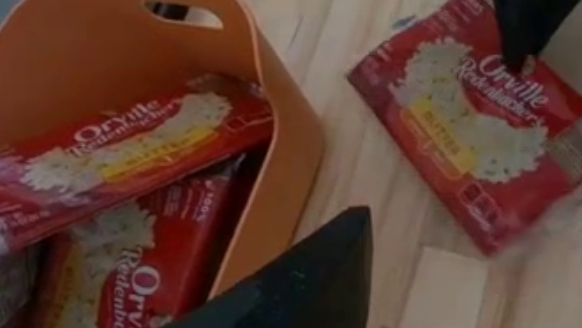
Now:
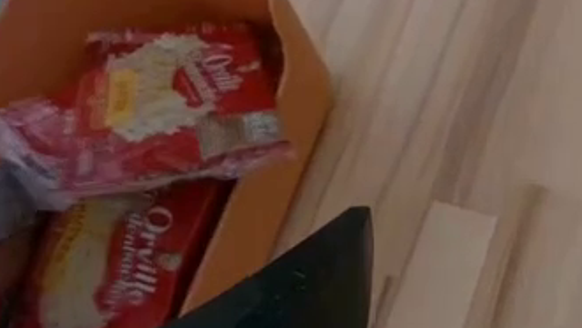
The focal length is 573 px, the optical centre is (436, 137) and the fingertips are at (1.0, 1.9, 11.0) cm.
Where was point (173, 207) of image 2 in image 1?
[159, 265]
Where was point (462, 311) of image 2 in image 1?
out of view
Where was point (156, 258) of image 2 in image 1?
[146, 321]
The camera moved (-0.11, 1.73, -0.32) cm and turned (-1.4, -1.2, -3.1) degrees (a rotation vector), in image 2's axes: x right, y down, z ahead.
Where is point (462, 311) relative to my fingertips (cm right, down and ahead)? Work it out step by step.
Same point in image 1: out of view, so can't triangulate
Estimated depth ≈ 32.3 cm
Right of the camera = (x - centre x) × depth / focal length = (462 - 436) × 32.3 / 573 = 1.5 cm
Down from the camera = (y - centre y) × depth / focal length = (311 - 137) × 32.3 / 573 = 9.8 cm
Offset = (right, down, depth) - fingertips = (1.5, 9.8, 32.3) - (1.0, 1.9, 11.0) = (0.5, 7.9, 21.3) cm
Between the fingers? no
